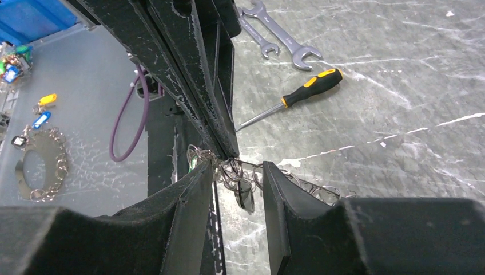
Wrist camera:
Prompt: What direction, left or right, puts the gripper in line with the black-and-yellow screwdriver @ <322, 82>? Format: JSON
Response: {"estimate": "right"}

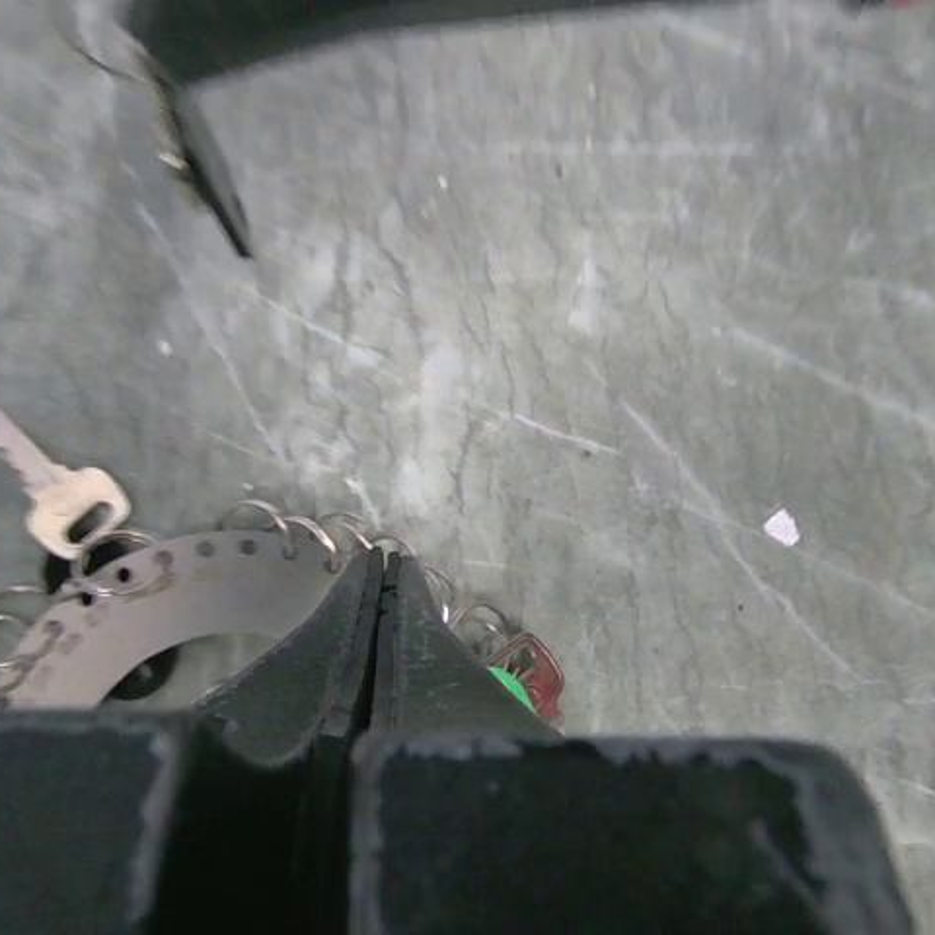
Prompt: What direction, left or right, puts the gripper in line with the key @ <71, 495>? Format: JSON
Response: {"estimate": "left"}

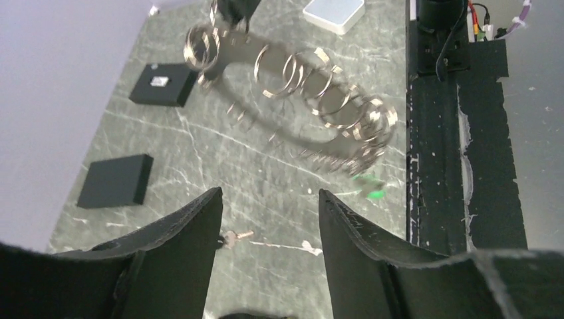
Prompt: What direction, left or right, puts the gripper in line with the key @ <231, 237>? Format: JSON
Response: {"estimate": "left"}

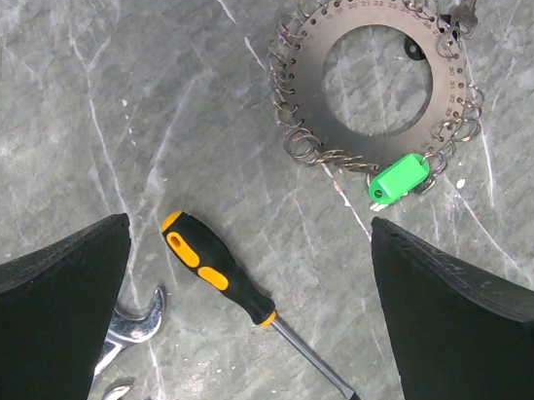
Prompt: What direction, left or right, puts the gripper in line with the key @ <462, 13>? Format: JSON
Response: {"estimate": "right"}

